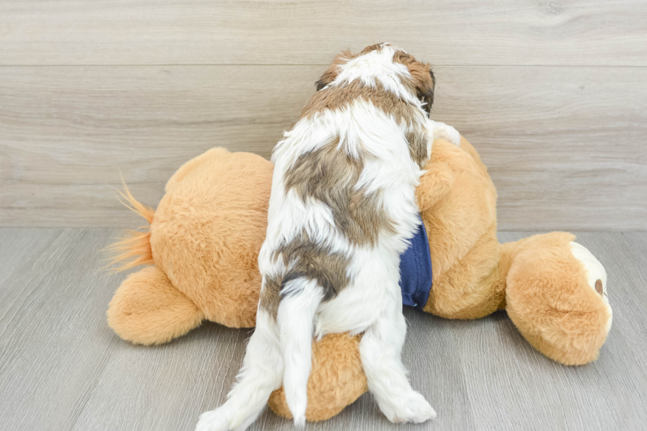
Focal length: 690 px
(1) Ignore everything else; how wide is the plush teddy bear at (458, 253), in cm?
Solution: 26.3 centimetres.
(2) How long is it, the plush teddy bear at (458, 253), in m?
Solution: 0.450 metres.
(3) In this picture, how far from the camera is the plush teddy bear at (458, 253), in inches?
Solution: 24.7 inches.
